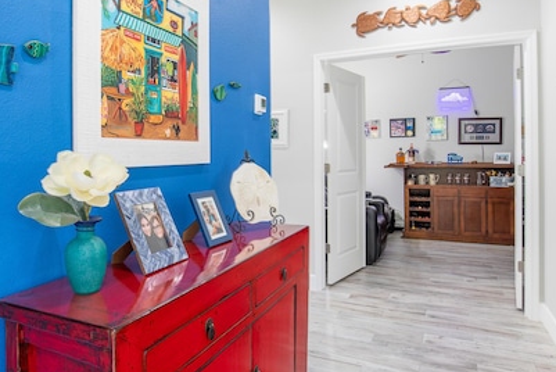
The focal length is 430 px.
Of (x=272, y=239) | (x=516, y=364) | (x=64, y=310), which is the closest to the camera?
(x=64, y=310)

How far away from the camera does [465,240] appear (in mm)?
6268

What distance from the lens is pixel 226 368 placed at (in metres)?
1.45

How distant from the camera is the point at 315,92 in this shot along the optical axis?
396cm

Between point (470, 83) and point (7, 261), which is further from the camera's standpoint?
point (470, 83)

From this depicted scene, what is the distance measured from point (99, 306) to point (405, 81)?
6.81 metres

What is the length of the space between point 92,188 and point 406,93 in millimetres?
6721

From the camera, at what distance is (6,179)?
3.59 ft

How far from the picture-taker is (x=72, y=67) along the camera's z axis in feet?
4.18

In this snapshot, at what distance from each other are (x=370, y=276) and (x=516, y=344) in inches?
62.4

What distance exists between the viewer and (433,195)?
638cm

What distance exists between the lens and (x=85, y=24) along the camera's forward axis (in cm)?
128

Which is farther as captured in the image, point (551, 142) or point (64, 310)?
point (551, 142)

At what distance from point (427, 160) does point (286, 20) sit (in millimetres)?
3928

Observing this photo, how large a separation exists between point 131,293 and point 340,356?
1996mm

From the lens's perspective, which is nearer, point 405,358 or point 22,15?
point 22,15

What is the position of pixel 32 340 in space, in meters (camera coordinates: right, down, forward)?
(-0.61, 0.38, 1.04)

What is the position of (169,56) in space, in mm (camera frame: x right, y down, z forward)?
(-450, -538, 1696)

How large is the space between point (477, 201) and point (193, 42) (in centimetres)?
538

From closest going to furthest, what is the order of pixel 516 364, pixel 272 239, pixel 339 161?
pixel 272 239 → pixel 516 364 → pixel 339 161

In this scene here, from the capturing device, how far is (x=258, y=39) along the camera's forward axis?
2524mm

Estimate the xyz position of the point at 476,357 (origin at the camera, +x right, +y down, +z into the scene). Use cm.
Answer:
(119, 103, 286)

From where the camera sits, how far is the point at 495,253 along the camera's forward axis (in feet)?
18.5
